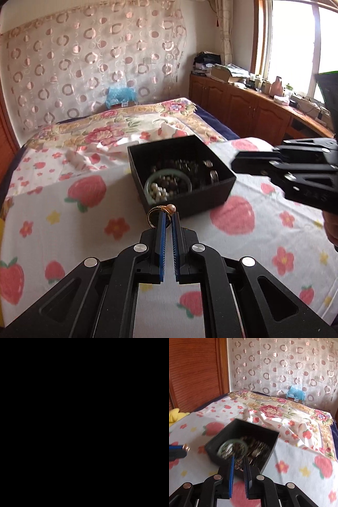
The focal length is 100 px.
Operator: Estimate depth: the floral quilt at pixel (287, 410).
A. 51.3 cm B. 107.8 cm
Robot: B. 107.8 cm
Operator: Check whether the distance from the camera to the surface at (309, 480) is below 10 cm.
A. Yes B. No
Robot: B. No
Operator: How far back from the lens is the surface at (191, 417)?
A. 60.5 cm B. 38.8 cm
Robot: B. 38.8 cm
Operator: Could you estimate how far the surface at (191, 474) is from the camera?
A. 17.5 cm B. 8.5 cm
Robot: A. 17.5 cm
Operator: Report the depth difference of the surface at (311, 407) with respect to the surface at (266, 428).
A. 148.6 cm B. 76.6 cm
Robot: A. 148.6 cm
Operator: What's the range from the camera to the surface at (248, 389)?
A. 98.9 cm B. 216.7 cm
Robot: B. 216.7 cm
